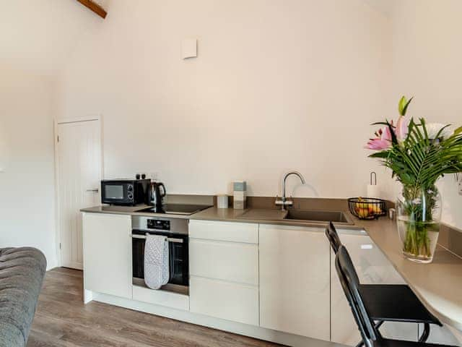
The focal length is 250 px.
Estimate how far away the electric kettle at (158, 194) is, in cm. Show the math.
Edges: (158, 182), (158, 211)
Actual size ≈ 29.6 cm
Size in pixels = 211 − 182 = 29 px
Depth = focal length × actual size / size in pixels = 250 × 29.6 / 29 = 255.2 cm
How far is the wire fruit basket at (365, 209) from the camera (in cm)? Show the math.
Edges: (348, 207), (387, 207)
Actual size ≈ 29.0 cm
Size in pixels = 387 − 348 = 39 px
Depth = focal length × actual size / size in pixels = 250 × 29.0 / 39 = 185.9 cm
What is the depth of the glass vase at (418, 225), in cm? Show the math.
Edges: (417, 189), (417, 262)
Actual size ≈ 29.0 cm
Size in pixels = 262 − 189 = 73 px
Depth = focal length × actual size / size in pixels = 250 × 29.0 / 73 = 99.3 cm
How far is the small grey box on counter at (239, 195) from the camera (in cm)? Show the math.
Edges: (239, 181), (239, 209)
Actual size ≈ 27.2 cm
Size in pixels = 209 − 181 = 28 px
Depth = focal length × actual size / size in pixels = 250 × 27.2 / 28 = 242.9 cm
